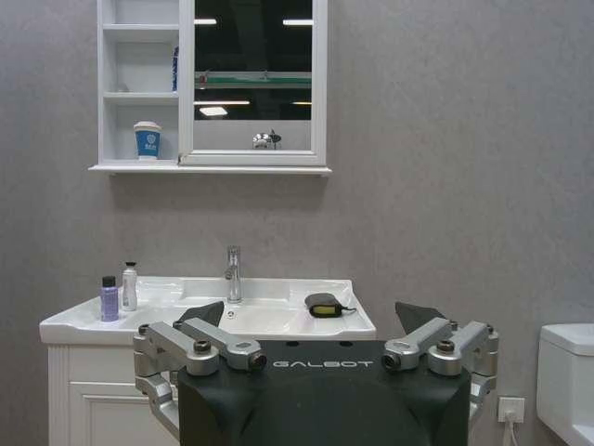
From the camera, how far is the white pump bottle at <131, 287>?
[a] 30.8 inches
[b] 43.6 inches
b

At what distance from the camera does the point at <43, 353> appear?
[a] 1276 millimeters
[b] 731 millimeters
a

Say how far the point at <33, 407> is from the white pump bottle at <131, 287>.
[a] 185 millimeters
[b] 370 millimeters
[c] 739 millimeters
c

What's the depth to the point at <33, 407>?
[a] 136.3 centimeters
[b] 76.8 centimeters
a

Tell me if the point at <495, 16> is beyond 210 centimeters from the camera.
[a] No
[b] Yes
a

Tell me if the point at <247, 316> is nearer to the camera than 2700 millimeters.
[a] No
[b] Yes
b

